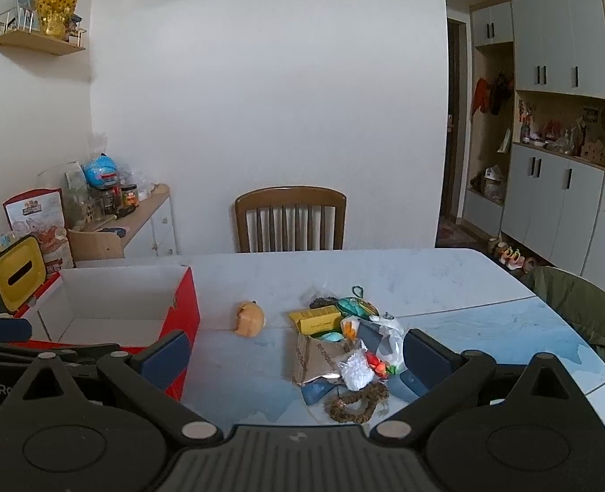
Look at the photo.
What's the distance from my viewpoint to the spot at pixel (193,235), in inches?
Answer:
57.3in.
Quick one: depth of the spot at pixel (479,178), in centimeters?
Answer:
268.2cm.
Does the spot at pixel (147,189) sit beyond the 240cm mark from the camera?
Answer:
No.
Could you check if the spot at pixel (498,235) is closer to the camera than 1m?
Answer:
No.
